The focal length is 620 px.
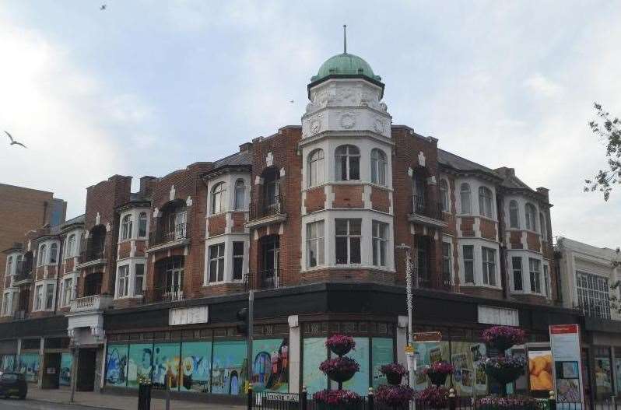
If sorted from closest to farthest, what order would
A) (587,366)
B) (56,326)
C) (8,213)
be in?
(587,366), (56,326), (8,213)

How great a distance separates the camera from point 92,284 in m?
42.7

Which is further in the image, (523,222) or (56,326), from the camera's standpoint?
(56,326)

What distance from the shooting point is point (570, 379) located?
21.0 meters

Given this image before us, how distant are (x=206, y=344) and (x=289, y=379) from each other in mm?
6457

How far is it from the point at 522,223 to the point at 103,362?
85.2 feet

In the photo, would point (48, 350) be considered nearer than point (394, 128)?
No

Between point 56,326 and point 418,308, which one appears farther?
point 56,326

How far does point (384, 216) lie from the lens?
89.6 feet

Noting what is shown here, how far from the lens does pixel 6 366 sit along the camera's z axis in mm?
49625

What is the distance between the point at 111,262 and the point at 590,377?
28978mm

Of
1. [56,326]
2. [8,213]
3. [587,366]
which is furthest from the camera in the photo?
[8,213]

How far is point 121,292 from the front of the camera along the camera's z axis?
38.0 meters

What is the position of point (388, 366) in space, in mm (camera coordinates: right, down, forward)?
(2320, 4778, 18500)

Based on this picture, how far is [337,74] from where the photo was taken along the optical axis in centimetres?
2872

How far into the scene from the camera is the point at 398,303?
26188mm

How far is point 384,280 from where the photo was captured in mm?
26547

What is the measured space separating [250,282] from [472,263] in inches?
458

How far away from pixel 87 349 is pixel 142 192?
10642 mm

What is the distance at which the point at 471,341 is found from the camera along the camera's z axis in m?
29.8

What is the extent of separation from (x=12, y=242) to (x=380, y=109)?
163 ft

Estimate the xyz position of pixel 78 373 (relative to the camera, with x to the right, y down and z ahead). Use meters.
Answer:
(-14.56, 10.57, 39.22)

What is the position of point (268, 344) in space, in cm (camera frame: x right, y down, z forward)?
(-185, 608, 2722)
